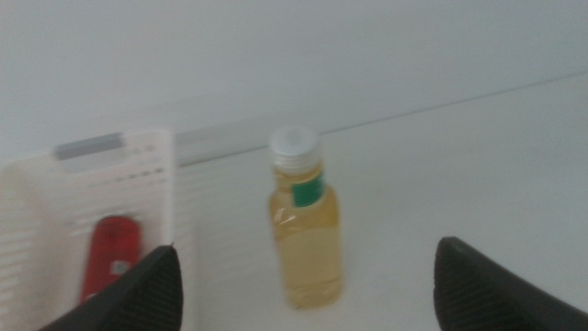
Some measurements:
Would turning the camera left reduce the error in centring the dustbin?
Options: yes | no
yes
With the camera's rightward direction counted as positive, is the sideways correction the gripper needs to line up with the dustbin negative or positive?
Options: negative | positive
negative
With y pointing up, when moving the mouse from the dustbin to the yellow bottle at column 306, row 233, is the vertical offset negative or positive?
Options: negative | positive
negative
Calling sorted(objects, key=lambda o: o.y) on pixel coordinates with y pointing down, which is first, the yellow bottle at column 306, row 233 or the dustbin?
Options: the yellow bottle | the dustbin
the dustbin
